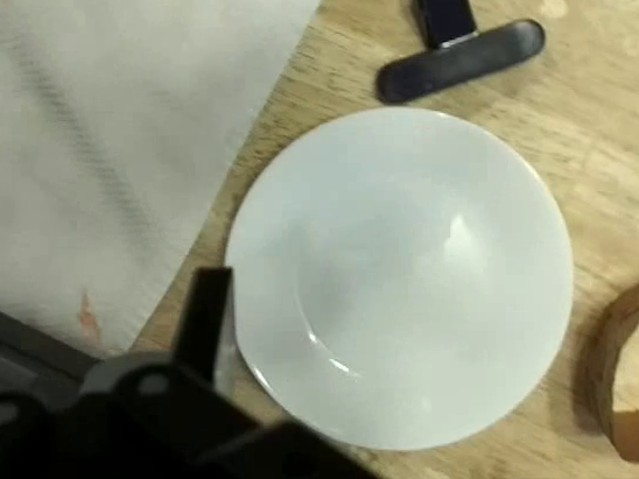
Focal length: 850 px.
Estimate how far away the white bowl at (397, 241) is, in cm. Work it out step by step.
Physical size ≈ 17.0 cm
Opposite edges: (381, 110), (422, 448)
Size in pixels = √((422 − 381)² + (448 − 110)²) = 340 px
Depth = focal length × physical size ÷ size in pixels = 850 × 17.0 ÷ 340 = 42.5 cm
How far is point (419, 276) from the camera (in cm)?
43.1
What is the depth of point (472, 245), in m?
0.427
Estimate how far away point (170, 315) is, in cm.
45.3
